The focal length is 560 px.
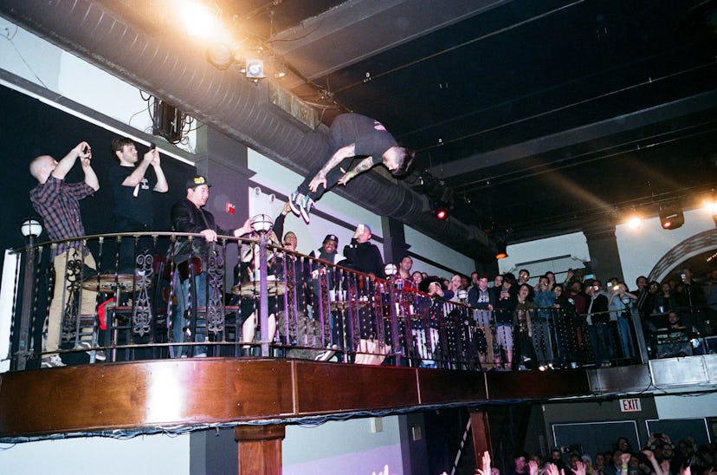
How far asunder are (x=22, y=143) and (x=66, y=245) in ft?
4.11

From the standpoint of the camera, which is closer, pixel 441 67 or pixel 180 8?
pixel 180 8

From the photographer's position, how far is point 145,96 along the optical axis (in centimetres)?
630

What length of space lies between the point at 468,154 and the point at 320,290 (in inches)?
240

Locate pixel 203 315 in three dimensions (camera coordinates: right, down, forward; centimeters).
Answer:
(-129, 65, 462)

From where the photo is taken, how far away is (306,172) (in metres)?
8.16

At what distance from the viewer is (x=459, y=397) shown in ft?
23.8

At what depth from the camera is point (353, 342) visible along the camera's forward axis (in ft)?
19.6

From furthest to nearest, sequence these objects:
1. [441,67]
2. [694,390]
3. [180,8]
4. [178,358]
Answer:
[694,390], [441,67], [180,8], [178,358]

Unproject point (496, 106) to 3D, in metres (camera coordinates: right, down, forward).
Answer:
(2.15, -2.04, 8.65)

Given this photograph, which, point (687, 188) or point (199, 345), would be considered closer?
point (199, 345)

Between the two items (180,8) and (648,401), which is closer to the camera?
(180,8)

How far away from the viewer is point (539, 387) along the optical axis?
8906 millimetres

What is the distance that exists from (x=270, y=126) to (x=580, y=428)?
11.4 meters

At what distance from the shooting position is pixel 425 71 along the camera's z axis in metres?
7.53

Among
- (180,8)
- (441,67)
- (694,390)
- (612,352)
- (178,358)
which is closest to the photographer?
(178,358)

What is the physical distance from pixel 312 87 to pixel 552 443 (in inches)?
443

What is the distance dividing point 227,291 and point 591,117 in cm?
677

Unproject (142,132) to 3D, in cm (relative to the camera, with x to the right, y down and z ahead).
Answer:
(-240, -117, 618)

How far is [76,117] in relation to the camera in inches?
220

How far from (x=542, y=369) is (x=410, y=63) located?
210 inches

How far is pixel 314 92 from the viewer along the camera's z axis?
7555mm

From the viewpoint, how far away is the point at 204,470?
5.61 metres
